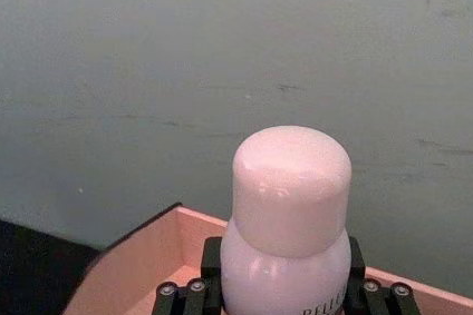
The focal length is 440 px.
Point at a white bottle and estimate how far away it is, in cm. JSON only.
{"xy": [283, 245], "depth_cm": 11.7}
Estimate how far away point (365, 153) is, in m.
0.341
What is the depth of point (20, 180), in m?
0.573
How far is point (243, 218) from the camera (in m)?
0.122
